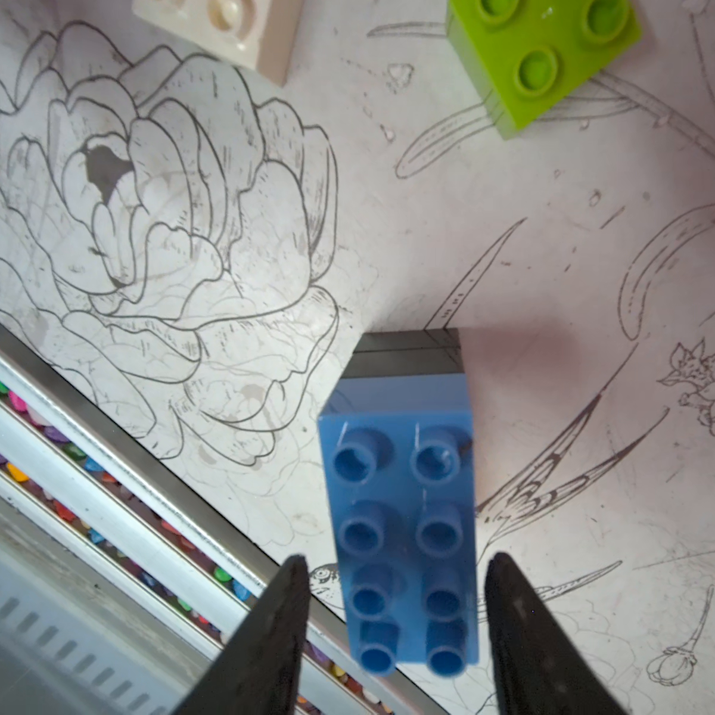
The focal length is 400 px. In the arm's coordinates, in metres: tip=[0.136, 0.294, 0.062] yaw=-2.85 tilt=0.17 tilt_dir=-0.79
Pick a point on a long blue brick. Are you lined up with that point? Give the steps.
Long blue brick: pixel (400, 494)
Where the gripper would land: (399, 579)
Gap right in the picture ≈ 0.001 m
Gap up in the picture ≈ 0.027 m
Picture right, in the arm's axes = (cos(yaw), sin(yaw)) = (cos(-2.85), sin(-2.85)) = (-0.958, -0.287)
Picture up, in the arm's axes = (-sin(yaw), cos(yaw)) = (0.287, -0.958)
Move = gap right × picture right + gap up × picture up = 0.001 × (-0.958, -0.287) + 0.027 × (0.287, -0.958) = (0.007, -0.026) m
Goal = tip + move = (0.136, 0.294) + (0.007, -0.026) = (0.143, 0.268) m
Distance to move = √(0.007² + (-0.026)²) = 0.027 m
Lined up (within 0.02 m)? 0.027 ≥ 0.02, so no
